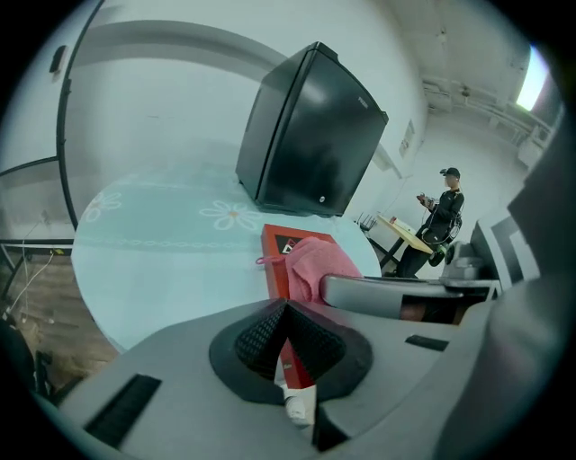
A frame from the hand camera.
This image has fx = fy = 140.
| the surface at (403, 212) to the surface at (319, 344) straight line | 297.1 centimeters |
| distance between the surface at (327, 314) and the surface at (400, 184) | 312.6 centimeters |
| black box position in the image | (310, 135) |
